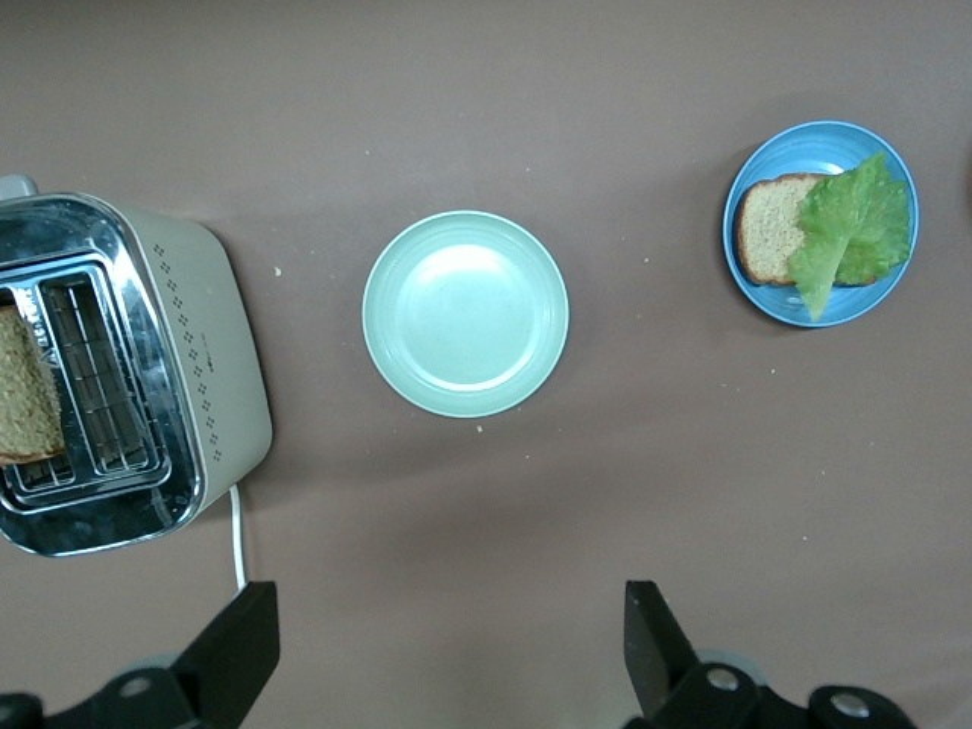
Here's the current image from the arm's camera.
Input: If a plan requires the toaster at [126, 295] to be right of the gripper in the camera view, is that requirement met?
Output: No
Input: For the quickest grab of the toaster at [126, 295], should the gripper parked at the right or left edge of the picture be used?
Output: Left
